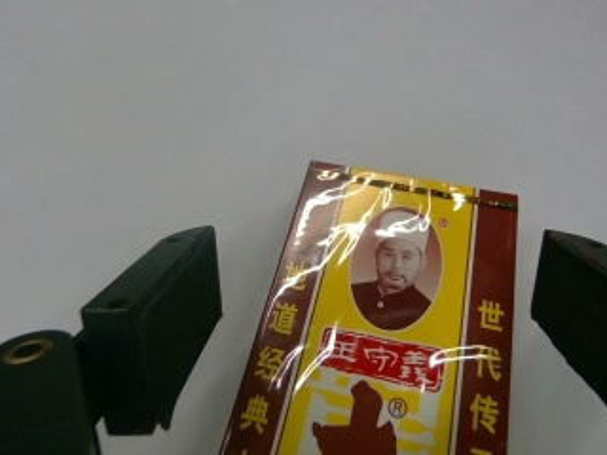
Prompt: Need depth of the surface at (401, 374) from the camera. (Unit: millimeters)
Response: 88 millimeters

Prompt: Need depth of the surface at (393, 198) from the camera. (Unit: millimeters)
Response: 108 millimeters

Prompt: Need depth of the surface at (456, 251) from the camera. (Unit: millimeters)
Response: 99 millimeters

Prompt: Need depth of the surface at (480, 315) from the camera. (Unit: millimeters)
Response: 92 millimeters

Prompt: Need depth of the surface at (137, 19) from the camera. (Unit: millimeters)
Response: 190 millimeters

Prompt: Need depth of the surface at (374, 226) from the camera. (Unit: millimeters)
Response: 105 millimeters

